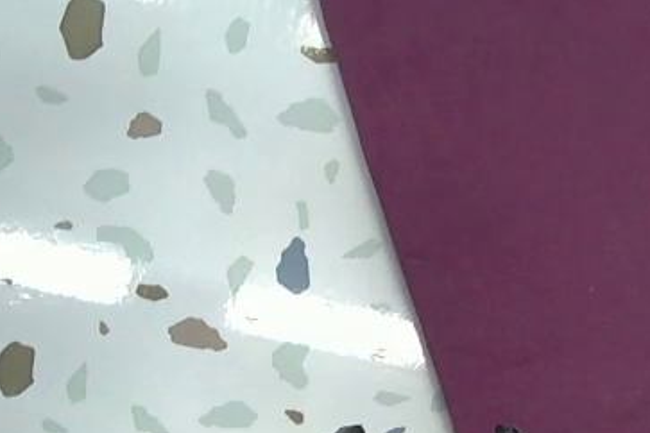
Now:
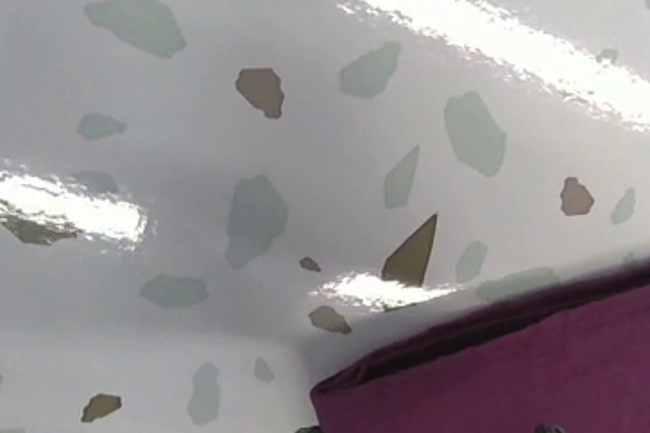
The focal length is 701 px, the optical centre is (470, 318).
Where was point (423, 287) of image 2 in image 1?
out of view
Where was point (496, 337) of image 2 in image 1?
out of view
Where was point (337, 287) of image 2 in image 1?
out of view
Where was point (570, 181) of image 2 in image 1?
out of view
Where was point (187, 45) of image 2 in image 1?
out of view
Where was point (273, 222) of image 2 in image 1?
out of view
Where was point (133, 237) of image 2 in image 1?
out of view
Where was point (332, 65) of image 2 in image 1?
out of view
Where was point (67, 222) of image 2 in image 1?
out of view
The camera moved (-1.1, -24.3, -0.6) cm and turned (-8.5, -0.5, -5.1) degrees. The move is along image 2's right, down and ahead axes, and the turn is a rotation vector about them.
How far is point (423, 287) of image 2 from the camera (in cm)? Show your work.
In image 1: out of view, so can't triangulate
Depth ≈ 17.4 cm
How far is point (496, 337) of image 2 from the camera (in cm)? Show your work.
In image 1: out of view, so can't triangulate
Depth ≈ 18.6 cm
